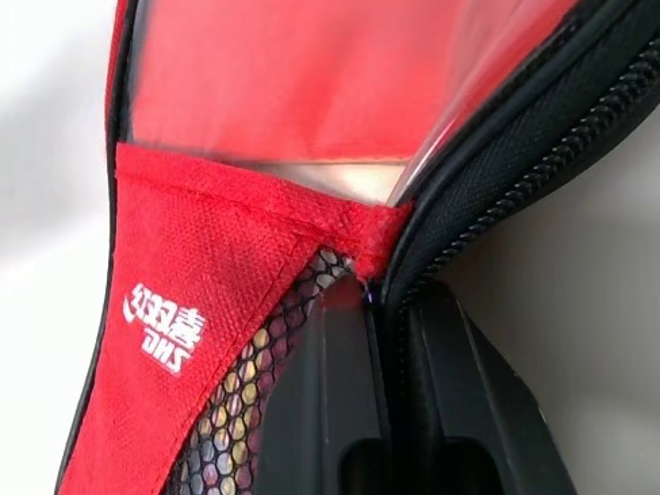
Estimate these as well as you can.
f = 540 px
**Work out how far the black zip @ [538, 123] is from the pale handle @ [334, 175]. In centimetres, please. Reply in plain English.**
The estimated distance from the pale handle @ [334, 175] to the black zip @ [538, 123] is 5.1 cm.

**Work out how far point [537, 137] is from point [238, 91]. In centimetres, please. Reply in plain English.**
The estimated distance from point [238, 91] to point [537, 137] is 8.6 cm.

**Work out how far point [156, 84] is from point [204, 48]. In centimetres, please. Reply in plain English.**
The estimated distance from point [204, 48] to point [156, 84] is 2.4 cm.

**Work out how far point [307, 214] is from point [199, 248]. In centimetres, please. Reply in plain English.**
The estimated distance from point [199, 248] to point [307, 214] is 3.2 cm.

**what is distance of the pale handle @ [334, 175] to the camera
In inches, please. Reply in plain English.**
From the viewpoint of this photo, the pale handle @ [334, 175] is 4.4 in away.

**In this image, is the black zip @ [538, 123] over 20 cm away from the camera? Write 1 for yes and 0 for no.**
0

